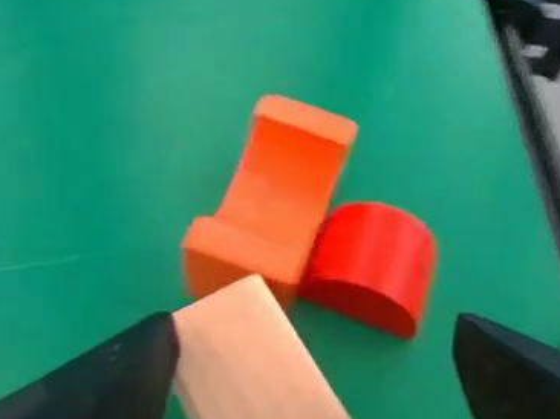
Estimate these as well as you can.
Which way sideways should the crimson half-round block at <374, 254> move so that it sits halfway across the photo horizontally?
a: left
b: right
a
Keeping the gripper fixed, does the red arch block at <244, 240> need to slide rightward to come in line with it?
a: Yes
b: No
a
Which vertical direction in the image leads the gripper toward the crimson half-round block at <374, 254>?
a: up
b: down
a
